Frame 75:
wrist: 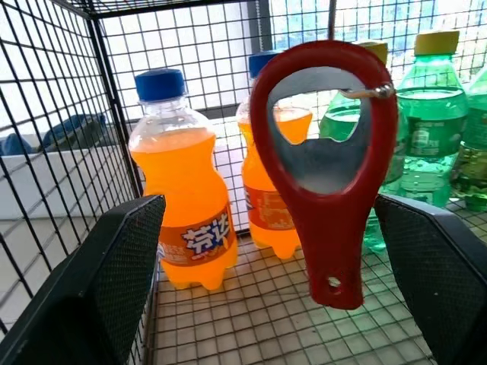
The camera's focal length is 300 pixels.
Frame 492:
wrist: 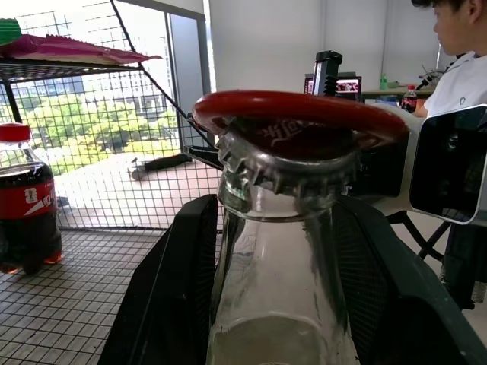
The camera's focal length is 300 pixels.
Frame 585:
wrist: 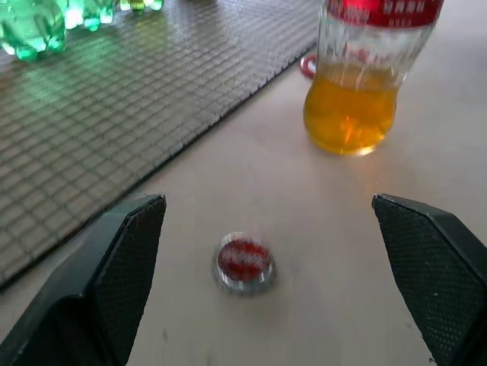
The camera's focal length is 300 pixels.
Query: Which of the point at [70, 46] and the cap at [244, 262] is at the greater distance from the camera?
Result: point at [70, 46]
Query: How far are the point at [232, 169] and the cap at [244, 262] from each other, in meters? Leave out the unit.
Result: 0.059
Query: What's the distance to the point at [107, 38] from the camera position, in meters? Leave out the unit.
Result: 0.280
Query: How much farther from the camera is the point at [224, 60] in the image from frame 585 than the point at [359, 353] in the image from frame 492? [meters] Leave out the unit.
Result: 0.179
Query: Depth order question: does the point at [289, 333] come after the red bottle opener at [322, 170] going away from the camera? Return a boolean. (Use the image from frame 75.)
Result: True
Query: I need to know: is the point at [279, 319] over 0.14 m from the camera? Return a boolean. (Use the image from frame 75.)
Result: True
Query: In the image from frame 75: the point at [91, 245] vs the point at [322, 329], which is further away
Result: point at [322, 329]
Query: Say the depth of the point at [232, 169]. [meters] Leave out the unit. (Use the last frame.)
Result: 0.171
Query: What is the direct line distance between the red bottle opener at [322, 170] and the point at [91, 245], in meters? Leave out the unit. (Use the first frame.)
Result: 0.067
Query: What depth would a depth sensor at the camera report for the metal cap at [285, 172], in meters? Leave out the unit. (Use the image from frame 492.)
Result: 0.067
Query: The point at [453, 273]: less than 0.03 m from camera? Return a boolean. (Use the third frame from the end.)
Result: False
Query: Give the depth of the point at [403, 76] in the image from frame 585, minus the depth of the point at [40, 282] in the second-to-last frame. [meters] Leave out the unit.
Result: -0.128
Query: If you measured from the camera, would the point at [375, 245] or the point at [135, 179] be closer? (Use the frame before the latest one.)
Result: point at [375, 245]
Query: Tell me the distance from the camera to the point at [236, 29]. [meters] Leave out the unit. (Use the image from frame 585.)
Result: 0.300
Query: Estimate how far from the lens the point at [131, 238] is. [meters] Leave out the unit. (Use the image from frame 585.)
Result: 0.072
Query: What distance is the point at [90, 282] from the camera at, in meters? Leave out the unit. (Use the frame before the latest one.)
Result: 0.288
